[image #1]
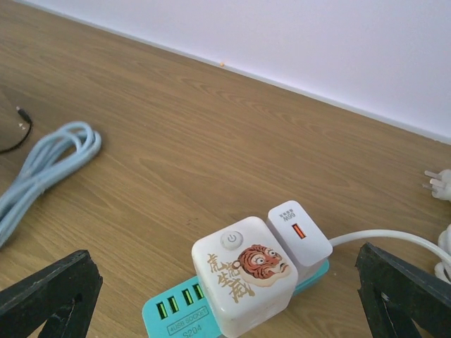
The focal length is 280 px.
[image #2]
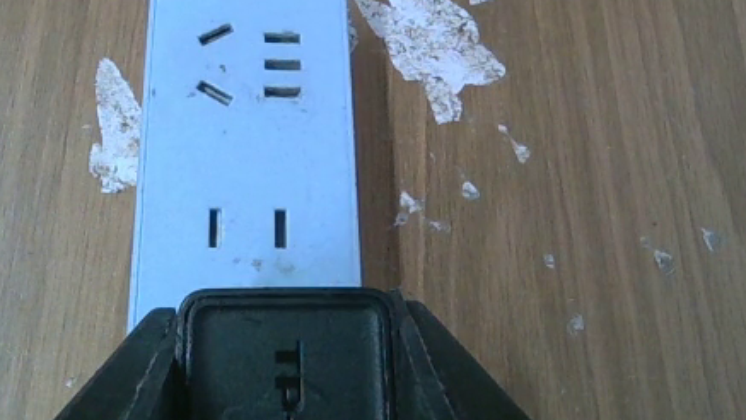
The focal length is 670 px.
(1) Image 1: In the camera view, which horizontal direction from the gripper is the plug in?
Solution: Right
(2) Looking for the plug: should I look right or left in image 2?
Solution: Left
